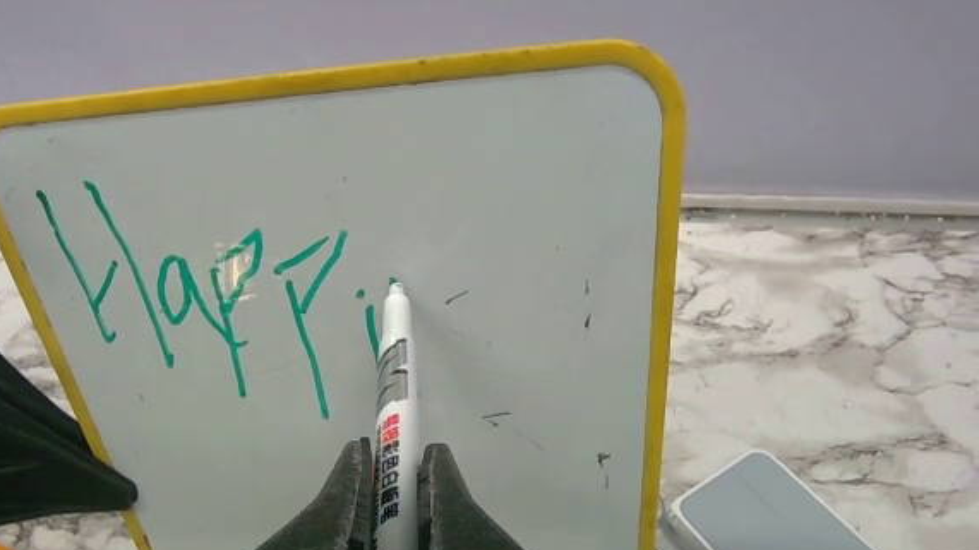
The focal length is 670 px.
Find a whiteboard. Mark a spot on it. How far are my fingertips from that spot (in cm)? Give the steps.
Where the fingertips would meet: at (409, 462), depth ≈ 14.9 cm
Whiteboard: at (203, 239), depth ≈ 20.4 cm
Ahead = object depth - fingertip depth = 20.4 - 14.9 = 5.5 cm
Right of the fingertips ≈ -6.5 cm
Down from the fingertips ≈ -6.1 cm
Total distance = √(ahead² + right² + down²) = √(5.5² + (-6.5)² + (-6.1)²) = 10.5 cm
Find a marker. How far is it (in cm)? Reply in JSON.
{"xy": [393, 547], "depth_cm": 11.1}
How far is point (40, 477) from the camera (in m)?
0.248
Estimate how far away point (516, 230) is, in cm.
18.9
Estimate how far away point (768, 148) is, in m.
0.521
